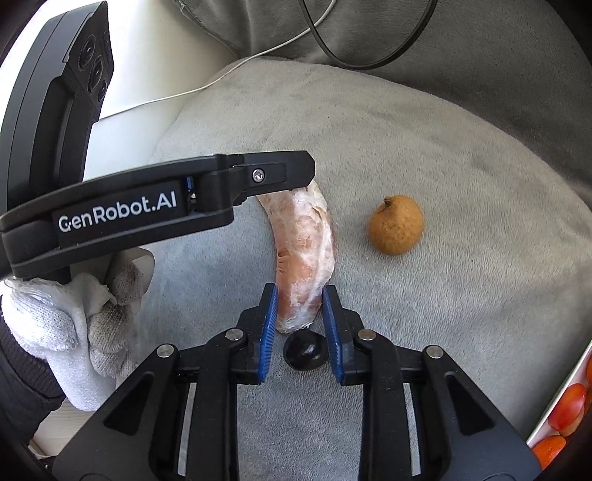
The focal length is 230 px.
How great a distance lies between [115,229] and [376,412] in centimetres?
7.8

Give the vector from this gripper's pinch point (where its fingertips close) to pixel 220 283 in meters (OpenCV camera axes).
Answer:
(-0.053, -0.003, 0.018)

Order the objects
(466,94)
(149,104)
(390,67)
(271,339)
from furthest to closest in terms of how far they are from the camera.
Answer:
(149,104) > (390,67) > (466,94) > (271,339)

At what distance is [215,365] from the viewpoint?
6.0 cm

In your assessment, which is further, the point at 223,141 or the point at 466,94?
the point at 223,141

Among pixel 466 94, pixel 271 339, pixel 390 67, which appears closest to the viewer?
pixel 271 339

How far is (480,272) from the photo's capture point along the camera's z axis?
89 mm

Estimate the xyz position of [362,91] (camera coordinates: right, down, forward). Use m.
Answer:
(0.048, -0.104, 0.139)

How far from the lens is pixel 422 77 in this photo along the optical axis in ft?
0.414

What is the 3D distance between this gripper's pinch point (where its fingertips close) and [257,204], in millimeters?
66

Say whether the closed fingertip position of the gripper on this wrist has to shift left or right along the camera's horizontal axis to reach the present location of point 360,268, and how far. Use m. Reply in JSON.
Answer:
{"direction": "right", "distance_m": 0.032}

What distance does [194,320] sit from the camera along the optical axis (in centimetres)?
14.9

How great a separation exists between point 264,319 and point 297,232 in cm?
4.5

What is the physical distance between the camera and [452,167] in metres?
0.106

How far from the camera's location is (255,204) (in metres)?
0.150

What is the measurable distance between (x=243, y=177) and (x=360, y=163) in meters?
0.079

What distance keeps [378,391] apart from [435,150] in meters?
0.127

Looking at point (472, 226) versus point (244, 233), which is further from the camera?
point (244, 233)

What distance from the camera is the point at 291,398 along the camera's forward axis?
0.112 m

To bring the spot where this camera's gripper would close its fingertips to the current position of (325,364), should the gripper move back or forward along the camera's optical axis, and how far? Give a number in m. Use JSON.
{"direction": "back", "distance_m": 0.018}

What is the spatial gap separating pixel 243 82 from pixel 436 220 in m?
0.213

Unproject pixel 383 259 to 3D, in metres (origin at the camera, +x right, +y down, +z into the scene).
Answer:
(0.045, 0.013, 0.114)

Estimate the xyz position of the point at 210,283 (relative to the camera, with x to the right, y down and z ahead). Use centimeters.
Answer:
(-6.1, 3.5, 15.0)

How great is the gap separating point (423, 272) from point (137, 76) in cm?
32.3

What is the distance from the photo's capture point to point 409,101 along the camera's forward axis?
12.4 cm

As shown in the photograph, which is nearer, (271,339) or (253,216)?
(271,339)

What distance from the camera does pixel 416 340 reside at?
0.315 feet
